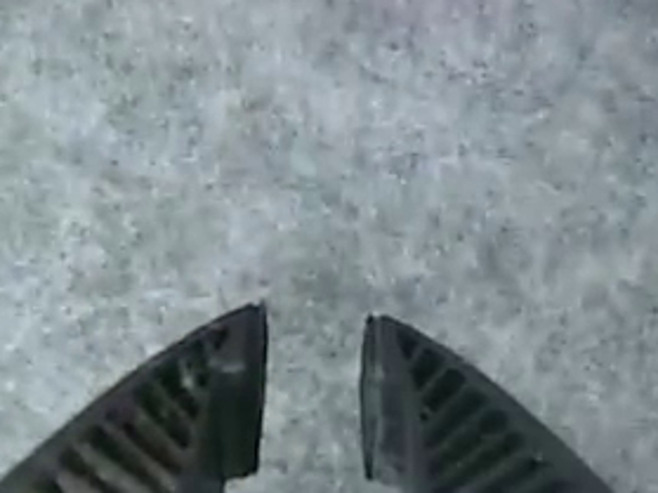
How much is the distance from the surface at (562,69) to the surface at (102,347)?
A) 14 cm
B) 8 cm
=> B) 8 cm
Compute the depth of the surface at (468,192) in camera coordinates.
A) 16 cm
B) 25 cm
=> A) 16 cm
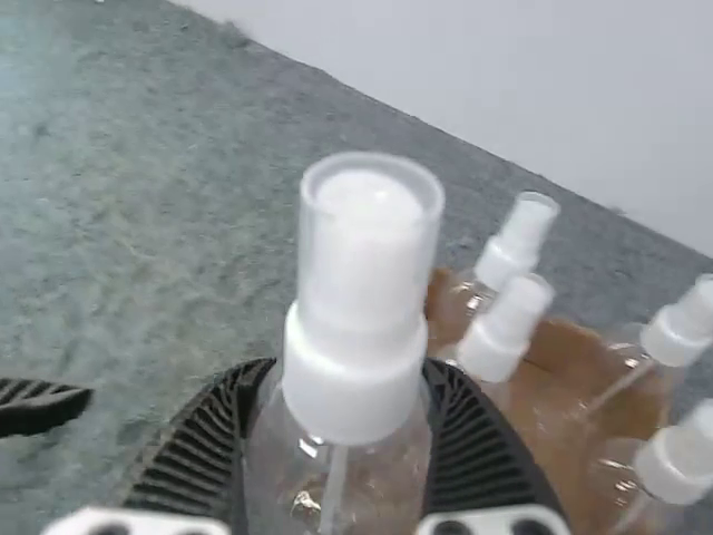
How much is the distance from the surface at (458,206) to the surface at (341,323)?
A) 18 cm
B) 32 cm
C) 10 cm
D) 58 cm
=> B) 32 cm
Compute the depth of the surface at (33,270) in camera coordinates.
A) 34 cm
B) 19 cm
C) 61 cm
D) 10 cm
=> A) 34 cm
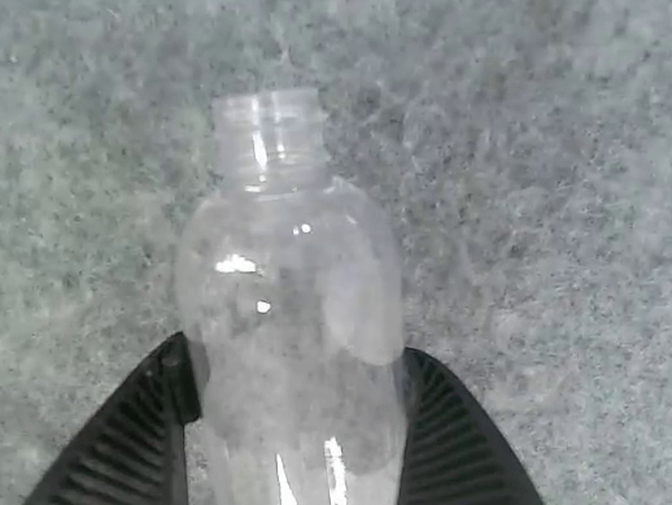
How much is the distance from the surface at (603,282) to the surface at (241,195)?
A) 11 cm
B) 7 cm
=> A) 11 cm
Compute the depth of the surface at (241,195) in camera coordinates.
A) 14 cm
B) 31 cm
=> A) 14 cm
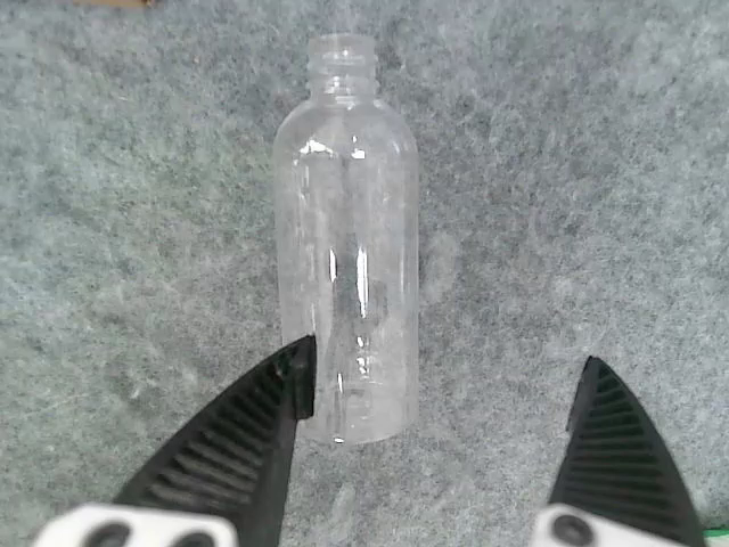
How much is the distance from the surface at (154,286) to the surface at (649,517)?
A) 8 cm
B) 5 cm
C) 15 cm
=> C) 15 cm
Compute the depth of the surface at (212,87) in camera coordinates.
A) 26 cm
B) 16 cm
=> B) 16 cm
